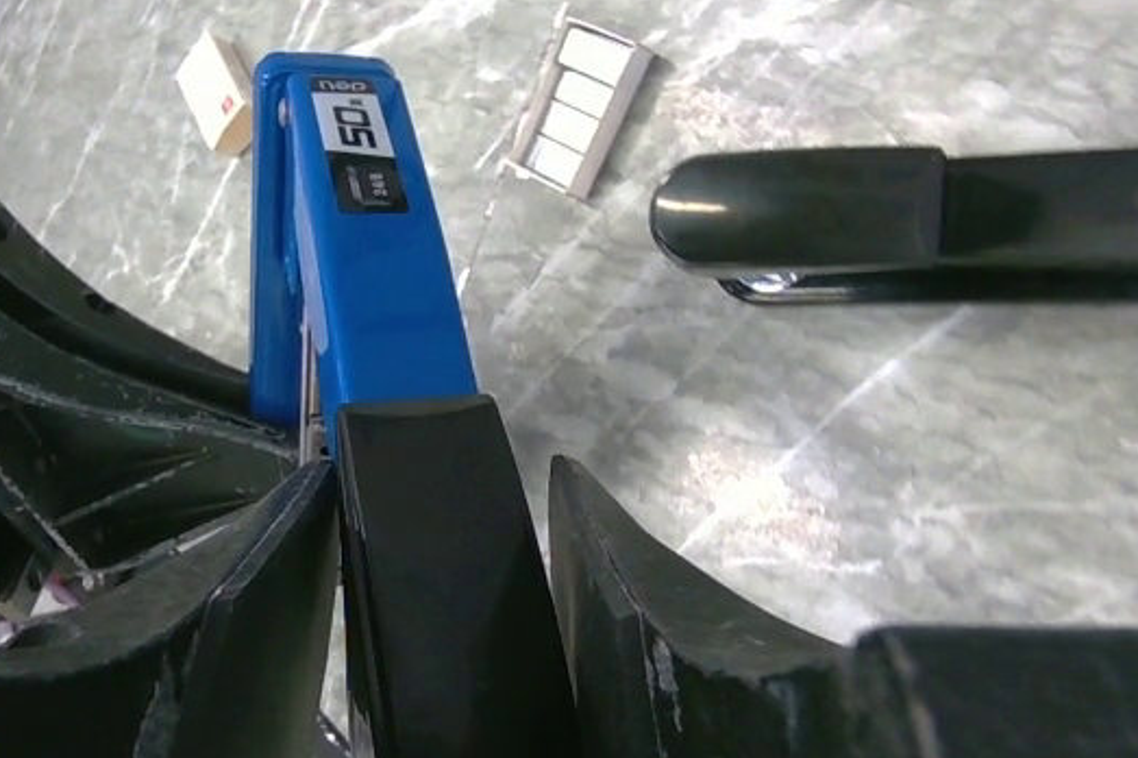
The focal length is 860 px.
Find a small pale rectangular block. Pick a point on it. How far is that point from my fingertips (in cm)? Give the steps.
Where the fingertips would meet: at (444, 478), depth ~ 14.9 cm
Small pale rectangular block: at (214, 81), depth ~ 41.6 cm
Forward = object depth - fingertip depth = 41.6 - 14.9 = 26.7 cm
Right of the fingertips ~ -12.2 cm
Down from the fingertips ~ -16.0 cm
Total distance = sqrt(forward**2 + right**2 + down**2) = sqrt(26.7**2 + (-12.2)**2 + (-16.0)**2) = 33.4 cm
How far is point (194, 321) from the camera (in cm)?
45.4
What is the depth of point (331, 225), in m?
0.160
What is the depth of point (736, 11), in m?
0.266
